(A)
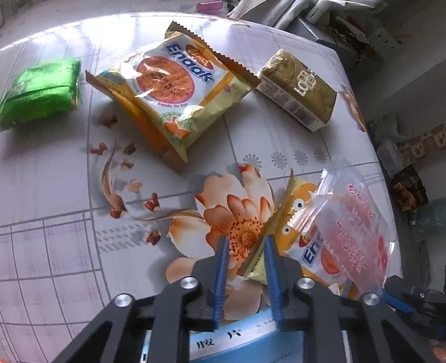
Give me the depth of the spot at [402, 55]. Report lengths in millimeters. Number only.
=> 642
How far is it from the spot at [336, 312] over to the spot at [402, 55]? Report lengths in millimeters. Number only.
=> 1221
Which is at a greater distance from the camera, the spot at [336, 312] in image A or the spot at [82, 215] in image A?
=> spot at [82, 215] in image A
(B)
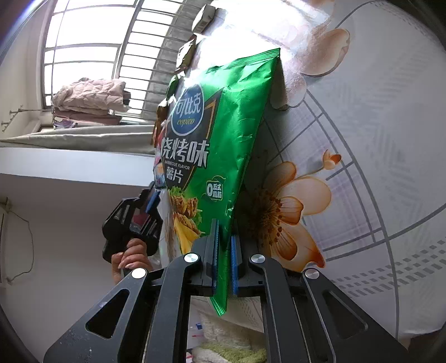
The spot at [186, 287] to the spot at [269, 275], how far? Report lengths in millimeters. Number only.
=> 36
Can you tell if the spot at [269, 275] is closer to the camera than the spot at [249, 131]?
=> Yes.
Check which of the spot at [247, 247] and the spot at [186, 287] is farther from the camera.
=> spot at [247, 247]
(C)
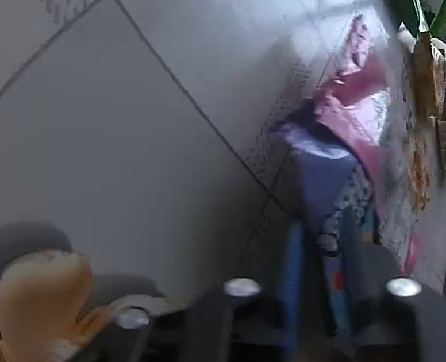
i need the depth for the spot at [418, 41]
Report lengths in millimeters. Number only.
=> 333
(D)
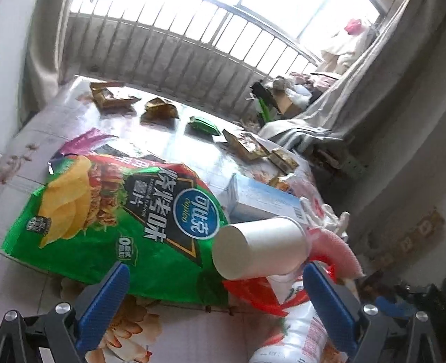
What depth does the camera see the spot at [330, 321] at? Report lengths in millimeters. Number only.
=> 69
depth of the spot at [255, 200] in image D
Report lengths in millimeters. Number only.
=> 316
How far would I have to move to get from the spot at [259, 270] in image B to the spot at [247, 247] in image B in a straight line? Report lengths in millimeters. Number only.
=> 22
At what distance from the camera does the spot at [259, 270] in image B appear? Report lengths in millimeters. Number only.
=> 71
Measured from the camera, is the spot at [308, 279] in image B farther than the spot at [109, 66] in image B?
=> No.
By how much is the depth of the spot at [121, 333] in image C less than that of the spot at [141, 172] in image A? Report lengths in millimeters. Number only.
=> 52
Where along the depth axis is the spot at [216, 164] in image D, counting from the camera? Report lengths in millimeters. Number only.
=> 403
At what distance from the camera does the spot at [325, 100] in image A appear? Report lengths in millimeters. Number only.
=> 174
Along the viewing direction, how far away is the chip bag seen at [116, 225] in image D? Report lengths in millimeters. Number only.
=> 169
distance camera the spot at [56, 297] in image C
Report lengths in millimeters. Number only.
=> 80
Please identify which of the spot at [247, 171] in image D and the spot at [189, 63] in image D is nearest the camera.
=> spot at [247, 171] in image D
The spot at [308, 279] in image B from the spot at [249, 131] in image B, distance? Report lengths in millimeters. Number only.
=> 91
